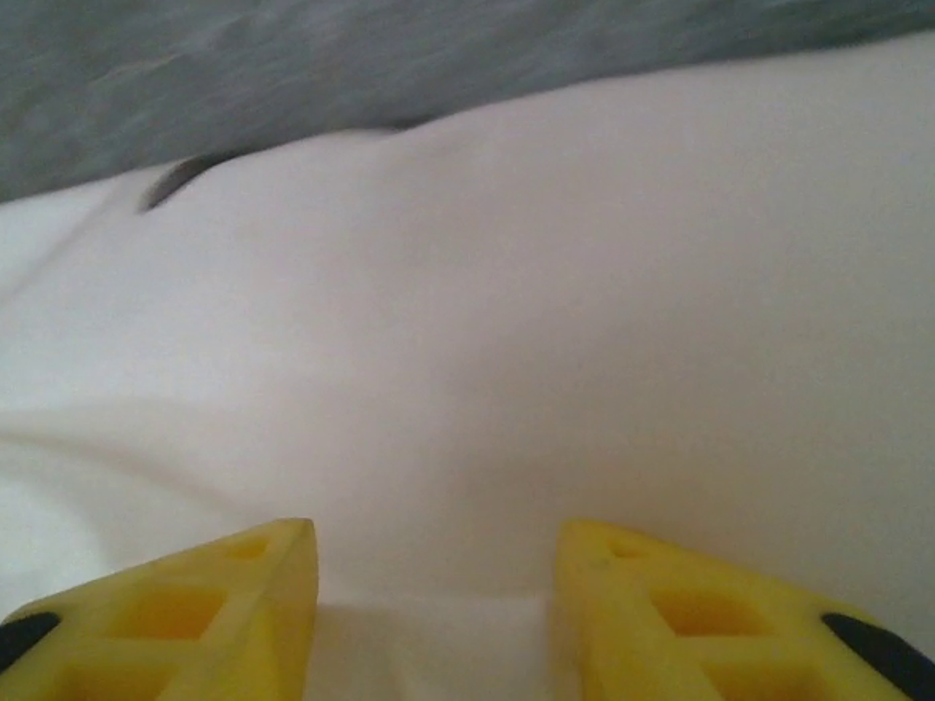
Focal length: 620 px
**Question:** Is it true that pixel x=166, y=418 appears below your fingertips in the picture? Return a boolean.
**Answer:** False

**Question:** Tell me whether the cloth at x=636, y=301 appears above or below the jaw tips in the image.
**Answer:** Above

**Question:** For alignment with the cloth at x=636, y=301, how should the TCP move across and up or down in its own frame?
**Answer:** Right by 3.1 centimeters and up by 3.1 centimeters

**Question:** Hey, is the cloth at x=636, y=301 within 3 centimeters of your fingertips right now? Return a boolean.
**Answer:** False

